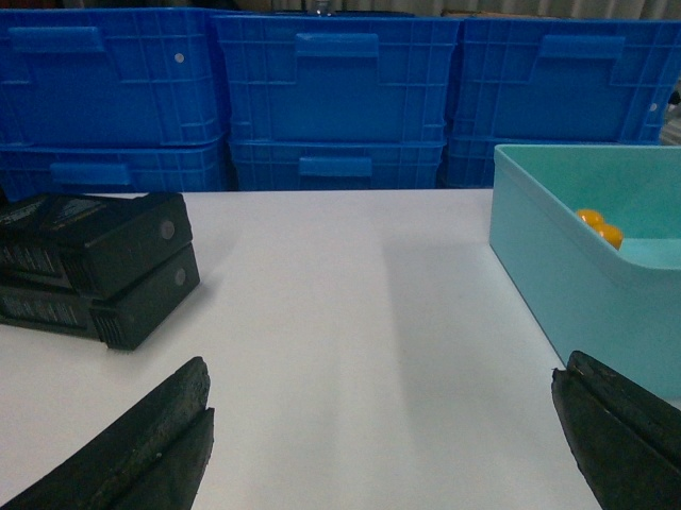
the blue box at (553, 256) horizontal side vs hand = right
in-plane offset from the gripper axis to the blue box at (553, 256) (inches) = 5 to the right, 3 down
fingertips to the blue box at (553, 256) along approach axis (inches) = 7
